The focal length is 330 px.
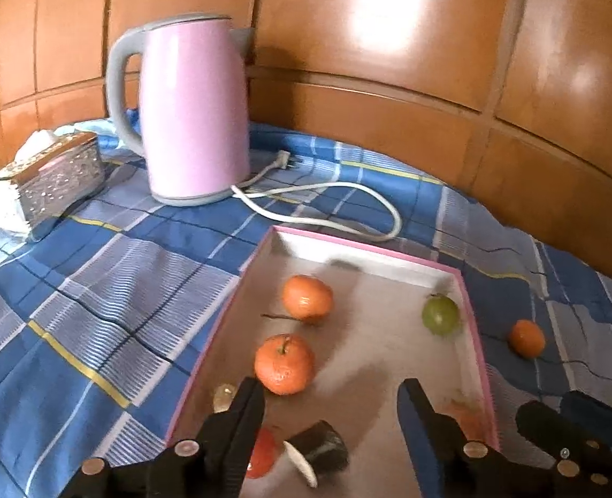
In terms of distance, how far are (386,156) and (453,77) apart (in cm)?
16.7

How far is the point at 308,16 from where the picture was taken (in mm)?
425

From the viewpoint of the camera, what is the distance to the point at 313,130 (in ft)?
1.707

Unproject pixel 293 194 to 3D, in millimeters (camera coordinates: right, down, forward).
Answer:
(-17, -74, 442)

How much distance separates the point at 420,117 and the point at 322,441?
18.25 inches

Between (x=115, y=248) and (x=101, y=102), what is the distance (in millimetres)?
543

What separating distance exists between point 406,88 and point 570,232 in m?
0.371

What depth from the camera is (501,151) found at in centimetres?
43.4

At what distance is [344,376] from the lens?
21.9cm

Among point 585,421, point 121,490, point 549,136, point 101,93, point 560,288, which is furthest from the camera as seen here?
point 101,93

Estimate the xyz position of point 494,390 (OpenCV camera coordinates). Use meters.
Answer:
(0.148, 0.107, 0.210)

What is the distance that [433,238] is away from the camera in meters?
0.395

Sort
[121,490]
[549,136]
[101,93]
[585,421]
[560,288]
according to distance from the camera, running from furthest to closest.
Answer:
[101,93] > [549,136] > [560,288] > [585,421] > [121,490]

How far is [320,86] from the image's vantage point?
48.1cm

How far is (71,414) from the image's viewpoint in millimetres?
163

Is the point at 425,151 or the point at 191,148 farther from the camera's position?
the point at 425,151

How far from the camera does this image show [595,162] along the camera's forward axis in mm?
366

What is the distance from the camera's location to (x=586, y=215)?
0.413 metres

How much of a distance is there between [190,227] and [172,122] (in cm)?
13.0

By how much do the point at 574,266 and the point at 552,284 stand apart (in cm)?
11.2

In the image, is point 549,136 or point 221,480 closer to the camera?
point 221,480

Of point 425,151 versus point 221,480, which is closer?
point 221,480

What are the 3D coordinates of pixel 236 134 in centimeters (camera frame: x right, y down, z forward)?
(-8.9, -14.8, 39.6)
